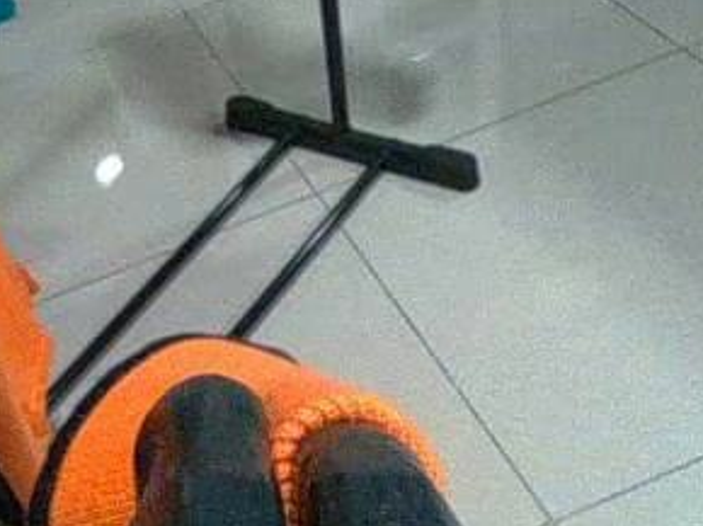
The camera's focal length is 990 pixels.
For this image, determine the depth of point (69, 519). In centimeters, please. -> Depth: 12.3 cm.
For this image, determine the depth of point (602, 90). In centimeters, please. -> It's about 126.9 cm away.
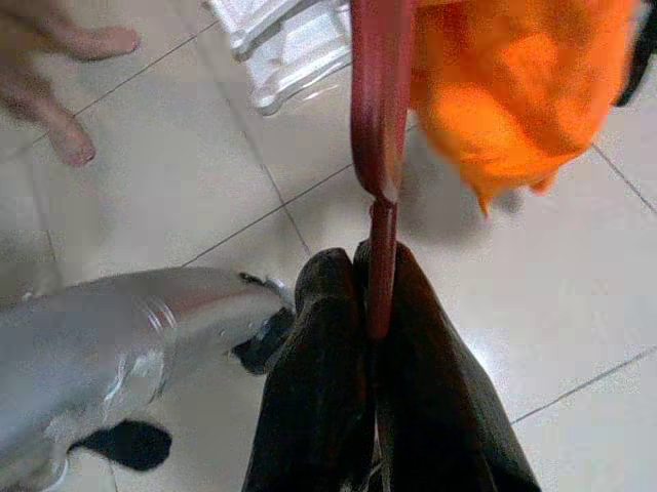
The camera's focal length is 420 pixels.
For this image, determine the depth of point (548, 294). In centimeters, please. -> Depth: 67.2 cm.
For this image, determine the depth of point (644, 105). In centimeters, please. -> It's about 69.5 cm away.
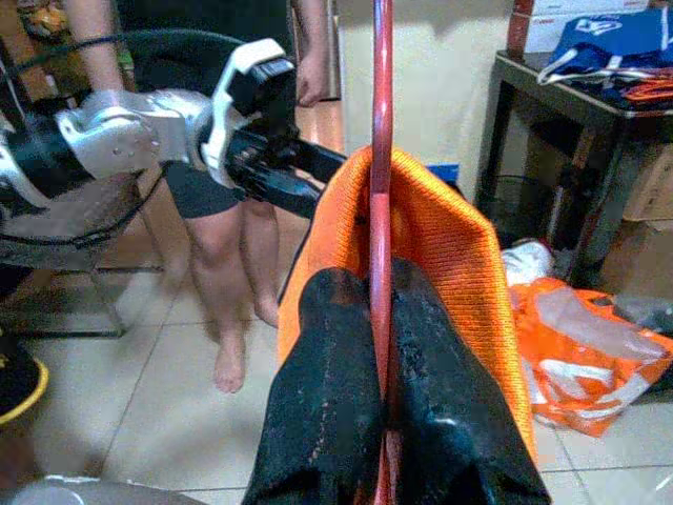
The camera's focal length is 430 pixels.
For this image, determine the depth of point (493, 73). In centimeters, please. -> Depth: 147.2 cm.
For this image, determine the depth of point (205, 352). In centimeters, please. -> It's about 132.9 cm away.
